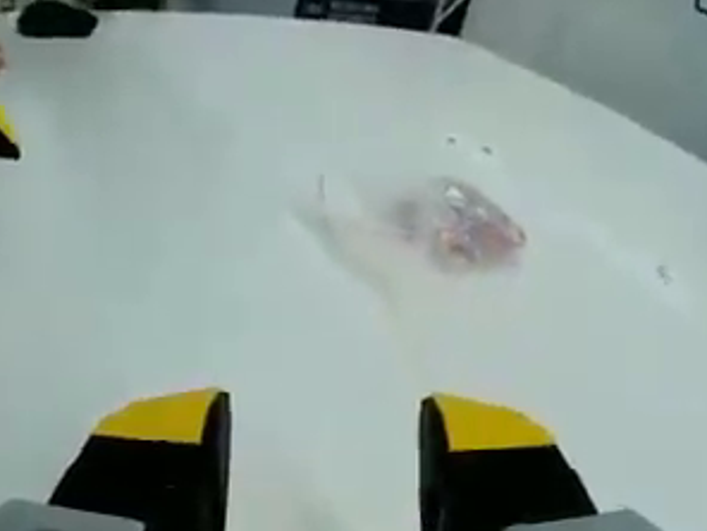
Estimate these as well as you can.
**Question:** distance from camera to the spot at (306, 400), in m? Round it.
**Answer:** approximately 0.20 metres

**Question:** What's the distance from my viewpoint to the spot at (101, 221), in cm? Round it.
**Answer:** approximately 24 centimetres

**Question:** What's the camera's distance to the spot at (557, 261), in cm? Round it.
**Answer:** approximately 34 centimetres

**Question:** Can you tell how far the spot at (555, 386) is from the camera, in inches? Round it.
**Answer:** approximately 9 inches

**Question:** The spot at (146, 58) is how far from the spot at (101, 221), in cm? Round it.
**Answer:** approximately 30 centimetres

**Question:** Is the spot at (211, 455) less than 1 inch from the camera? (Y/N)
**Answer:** N

